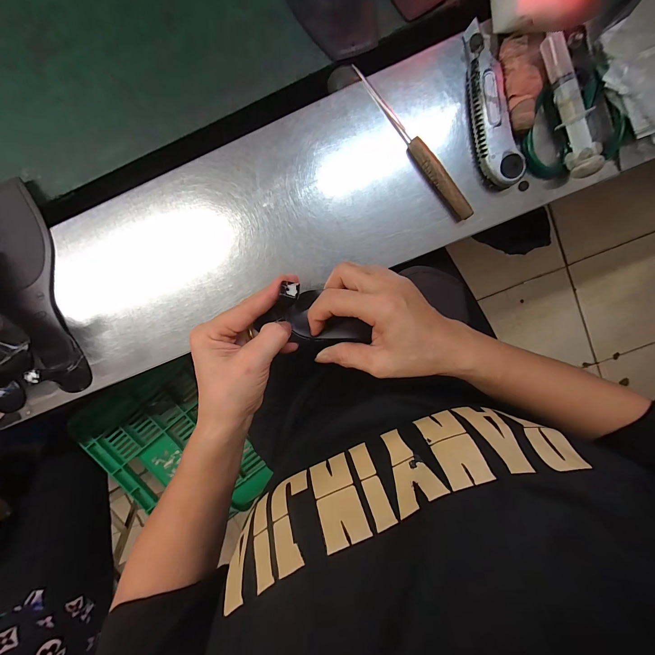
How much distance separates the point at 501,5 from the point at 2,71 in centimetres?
54.7

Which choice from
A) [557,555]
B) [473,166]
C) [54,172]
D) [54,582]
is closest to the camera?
[557,555]

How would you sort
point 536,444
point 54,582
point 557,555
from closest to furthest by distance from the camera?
point 557,555, point 536,444, point 54,582

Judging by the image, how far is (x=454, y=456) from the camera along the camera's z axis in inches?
7.55

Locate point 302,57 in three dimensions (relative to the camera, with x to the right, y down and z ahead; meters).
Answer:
(-0.028, -0.305, 0.335)

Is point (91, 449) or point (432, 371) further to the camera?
point (91, 449)

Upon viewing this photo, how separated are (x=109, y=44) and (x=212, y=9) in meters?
0.126

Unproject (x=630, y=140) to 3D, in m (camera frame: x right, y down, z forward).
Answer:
(0.325, -0.201, 0.319)

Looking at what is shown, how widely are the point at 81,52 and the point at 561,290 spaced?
4.825ft

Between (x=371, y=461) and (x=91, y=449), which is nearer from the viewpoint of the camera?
(x=371, y=461)

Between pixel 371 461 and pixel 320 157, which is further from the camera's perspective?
pixel 320 157

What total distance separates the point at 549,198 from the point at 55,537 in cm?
106.9

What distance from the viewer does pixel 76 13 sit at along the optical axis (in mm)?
338

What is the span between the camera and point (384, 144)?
327mm

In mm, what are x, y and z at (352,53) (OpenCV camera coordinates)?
(28, -304, 329)

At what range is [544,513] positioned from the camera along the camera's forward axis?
6.38 inches

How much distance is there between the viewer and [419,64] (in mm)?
319

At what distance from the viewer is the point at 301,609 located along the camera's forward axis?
0.161 metres

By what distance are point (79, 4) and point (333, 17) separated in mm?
288

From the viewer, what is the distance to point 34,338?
36.2 centimetres

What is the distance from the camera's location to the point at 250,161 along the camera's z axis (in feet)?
1.092

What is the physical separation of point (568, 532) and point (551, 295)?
50.27 inches

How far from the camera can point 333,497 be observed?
0.650 feet
